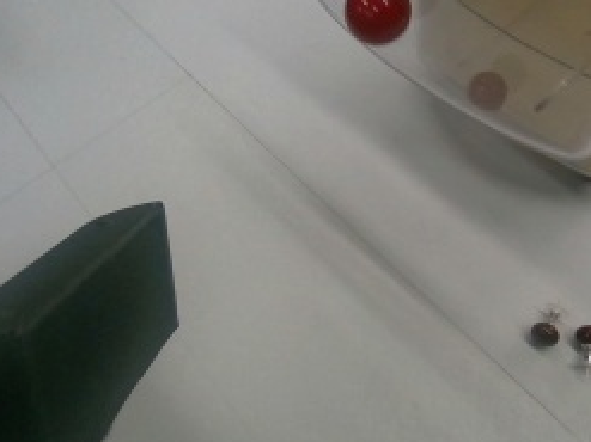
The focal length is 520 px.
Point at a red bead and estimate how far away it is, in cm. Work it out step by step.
Pixel: (376, 5)
Opposite edges: (345, 10), (410, 10)
Apparent size = 410 - 345 = 65 px
Real size ≈ 1.7 cm
Depth = focal length · real size / apparent size = 520 · 1.7 / 65 = 13.6 cm
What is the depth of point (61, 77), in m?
0.32
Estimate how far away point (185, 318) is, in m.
0.24
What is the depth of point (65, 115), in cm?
30.8
